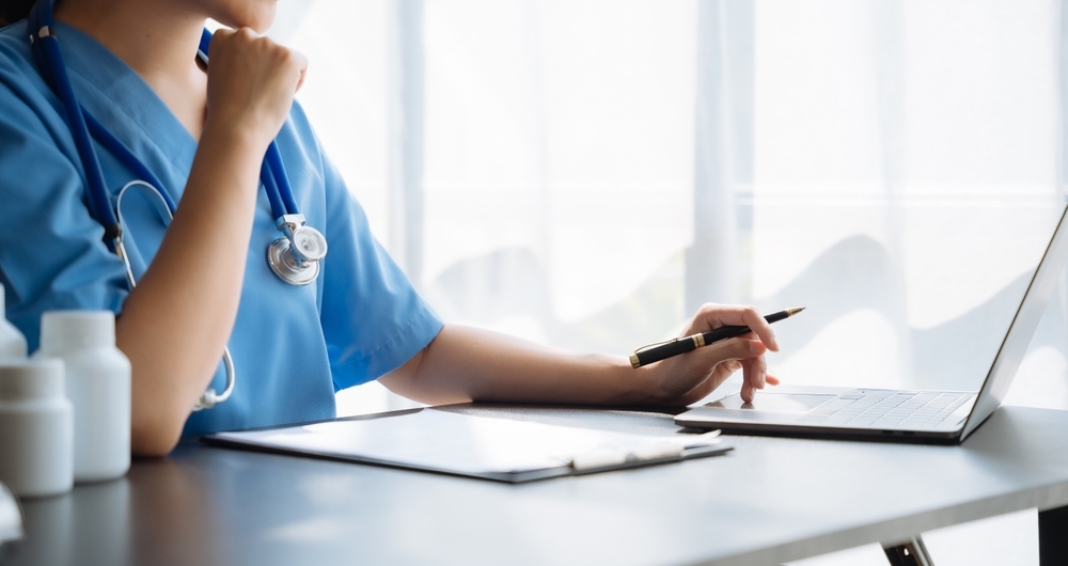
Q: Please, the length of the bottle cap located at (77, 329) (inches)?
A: 1.5 in.
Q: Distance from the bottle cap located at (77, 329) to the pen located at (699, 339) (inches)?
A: 19.1 in.
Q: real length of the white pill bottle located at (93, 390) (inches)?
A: 3.6 in.
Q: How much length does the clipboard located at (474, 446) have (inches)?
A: 12.4 in.
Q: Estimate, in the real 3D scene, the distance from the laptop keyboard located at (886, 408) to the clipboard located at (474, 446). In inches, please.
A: 12.5 in.
